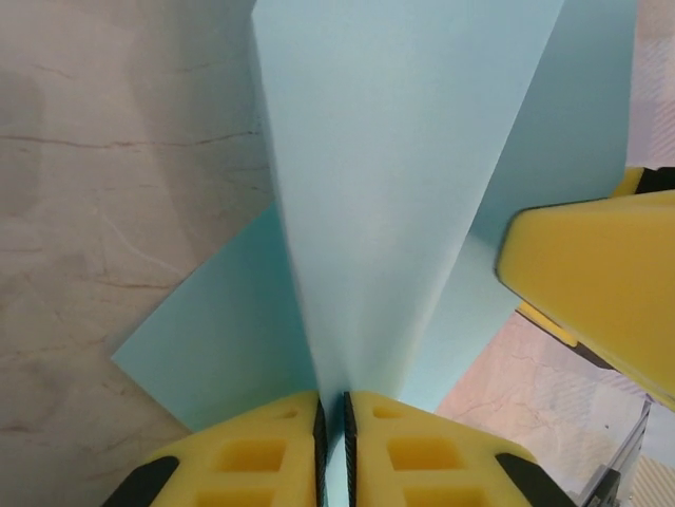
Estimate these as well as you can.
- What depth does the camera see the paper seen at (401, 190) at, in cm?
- Somewhere near 9.7 centimeters.
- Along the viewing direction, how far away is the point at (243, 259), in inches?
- I'd say 3.1 inches.
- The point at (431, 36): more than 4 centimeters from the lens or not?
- Yes
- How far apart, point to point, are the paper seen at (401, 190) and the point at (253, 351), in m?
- Around 0.049 meters, point to point.
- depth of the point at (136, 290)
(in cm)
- Roughly 6.8 centimeters from the viewpoint.
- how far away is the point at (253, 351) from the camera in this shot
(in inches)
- Somewhere near 3.3 inches.
